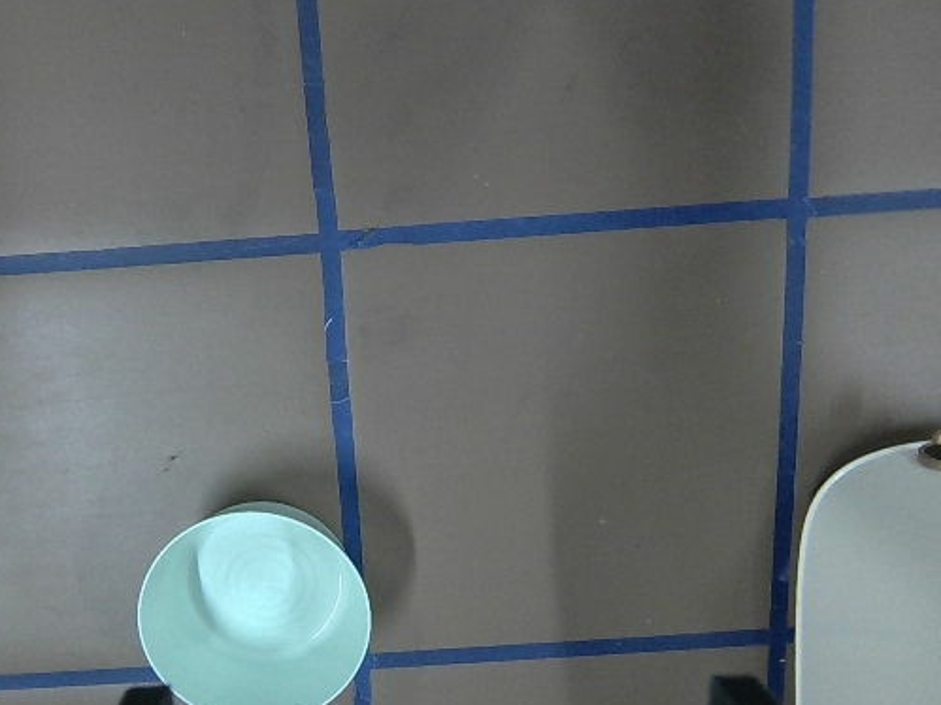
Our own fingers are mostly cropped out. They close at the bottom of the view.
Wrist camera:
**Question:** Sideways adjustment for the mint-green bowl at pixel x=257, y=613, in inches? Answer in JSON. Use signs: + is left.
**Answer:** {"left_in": 3.0}

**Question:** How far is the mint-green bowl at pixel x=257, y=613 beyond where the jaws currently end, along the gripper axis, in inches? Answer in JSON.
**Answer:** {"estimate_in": 12.6}

